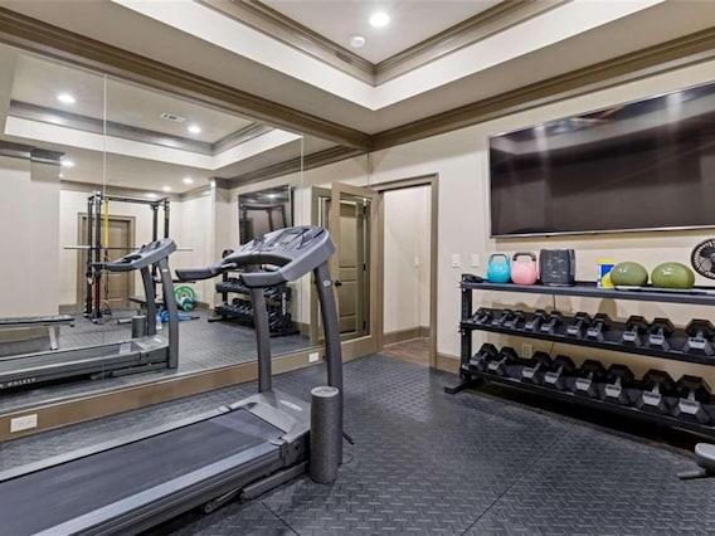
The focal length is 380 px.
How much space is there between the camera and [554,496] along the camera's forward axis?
2.16 metres

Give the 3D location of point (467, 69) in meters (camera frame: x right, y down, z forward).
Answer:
(0.97, -1.75, 3.41)

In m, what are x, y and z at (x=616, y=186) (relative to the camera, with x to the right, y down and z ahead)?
(2.11, -0.67, 3.20)

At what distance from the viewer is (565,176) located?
3467 mm

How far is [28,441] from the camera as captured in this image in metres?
2.56

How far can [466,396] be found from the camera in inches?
143

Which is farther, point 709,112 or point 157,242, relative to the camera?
point 157,242

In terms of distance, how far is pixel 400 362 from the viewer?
15.7 ft

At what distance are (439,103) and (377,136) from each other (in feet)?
3.93

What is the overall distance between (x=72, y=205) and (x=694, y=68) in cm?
540

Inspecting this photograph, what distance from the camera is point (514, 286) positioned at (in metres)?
3.37

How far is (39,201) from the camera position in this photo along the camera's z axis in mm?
3568

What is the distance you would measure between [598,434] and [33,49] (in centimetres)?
499

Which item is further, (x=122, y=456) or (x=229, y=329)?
(x=229, y=329)

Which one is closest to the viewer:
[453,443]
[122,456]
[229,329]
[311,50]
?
[122,456]

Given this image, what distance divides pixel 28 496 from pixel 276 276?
4.91 ft

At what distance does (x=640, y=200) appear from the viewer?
3.09 metres

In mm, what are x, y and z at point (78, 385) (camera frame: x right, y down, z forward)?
(-2424, 1022, 3206)

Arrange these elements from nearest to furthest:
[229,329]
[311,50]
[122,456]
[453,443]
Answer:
[122,456] → [453,443] → [311,50] → [229,329]

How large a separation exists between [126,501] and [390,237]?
4619 millimetres

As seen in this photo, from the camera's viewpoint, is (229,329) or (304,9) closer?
(304,9)

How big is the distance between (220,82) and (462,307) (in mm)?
3144

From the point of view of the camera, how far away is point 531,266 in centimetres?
341
